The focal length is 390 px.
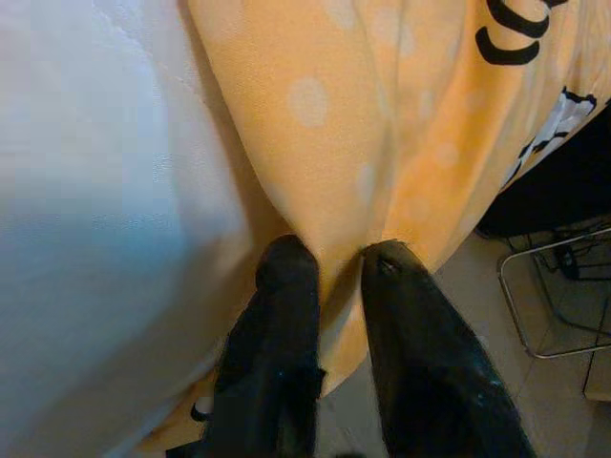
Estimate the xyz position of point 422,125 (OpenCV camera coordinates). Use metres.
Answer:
(0.035, -0.033, 0.121)

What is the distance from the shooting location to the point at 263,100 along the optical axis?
0.254 feet

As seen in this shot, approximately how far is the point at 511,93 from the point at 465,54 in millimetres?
21

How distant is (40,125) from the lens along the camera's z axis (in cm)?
6.5

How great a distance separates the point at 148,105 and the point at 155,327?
0.050 m

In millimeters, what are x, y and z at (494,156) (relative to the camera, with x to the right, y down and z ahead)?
(66, -27, 140)

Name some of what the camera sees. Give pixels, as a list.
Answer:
- wire rack (553,297)

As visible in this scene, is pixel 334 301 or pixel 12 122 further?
pixel 334 301

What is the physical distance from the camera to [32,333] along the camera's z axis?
0.074 meters

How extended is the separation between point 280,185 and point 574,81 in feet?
0.610

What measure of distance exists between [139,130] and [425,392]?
7.0 cm

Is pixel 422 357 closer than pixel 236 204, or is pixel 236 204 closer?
pixel 422 357

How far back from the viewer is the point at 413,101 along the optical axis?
0.111 m

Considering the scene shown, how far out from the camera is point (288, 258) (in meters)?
0.080

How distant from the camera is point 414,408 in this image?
6.5 cm

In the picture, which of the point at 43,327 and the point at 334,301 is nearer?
the point at 43,327

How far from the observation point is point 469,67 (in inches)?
5.23

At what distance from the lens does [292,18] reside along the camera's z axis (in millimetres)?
74
